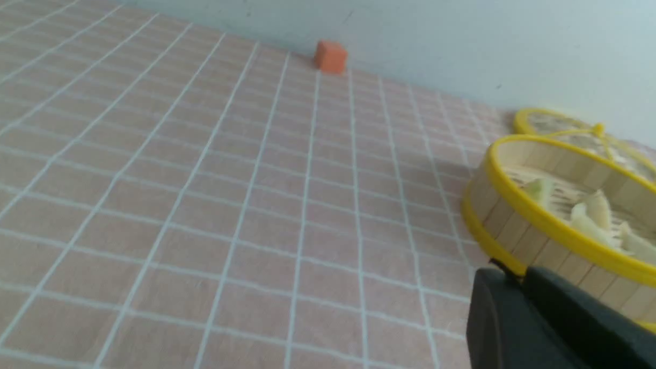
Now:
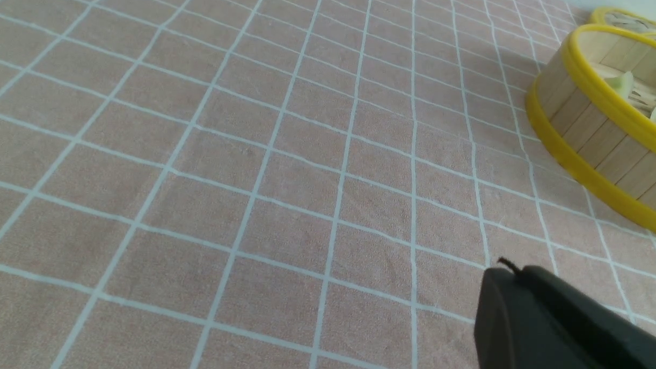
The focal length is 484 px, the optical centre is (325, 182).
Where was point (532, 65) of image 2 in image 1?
[465, 170]
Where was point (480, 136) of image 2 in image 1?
[422, 245]
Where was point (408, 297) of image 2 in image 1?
out of view
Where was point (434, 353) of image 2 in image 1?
out of view
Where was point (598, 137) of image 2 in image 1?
[525, 240]
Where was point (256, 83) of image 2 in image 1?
[207, 219]
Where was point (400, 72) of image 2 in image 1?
[343, 191]
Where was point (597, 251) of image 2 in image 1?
hidden
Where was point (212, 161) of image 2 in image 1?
[164, 306]
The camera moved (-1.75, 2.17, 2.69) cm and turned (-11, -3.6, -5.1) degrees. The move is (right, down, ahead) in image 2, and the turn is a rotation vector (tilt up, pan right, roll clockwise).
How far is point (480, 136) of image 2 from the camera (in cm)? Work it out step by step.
In image 1: (422, 245)
Lens distortion: small
With the camera's turn undone = (422, 245) rotated by (11, 3.6, 5.1) degrees = (451, 162)
Parallax in x = 451 - 480 = -29 px
Pixels from centre = 451 - 325 = 126 px
Depth = (focal length * move right - pixels from centre * move ahead) / parallax = (484 * (-1.75) - 126 * 2.69) / (-29) = (-847 - 338.94) / (-29) = -1185.94 / (-29) = 40.9 cm
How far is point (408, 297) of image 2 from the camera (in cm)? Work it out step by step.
In image 1: out of view, so can't triangulate
Depth by eye ≈ 27.4 cm
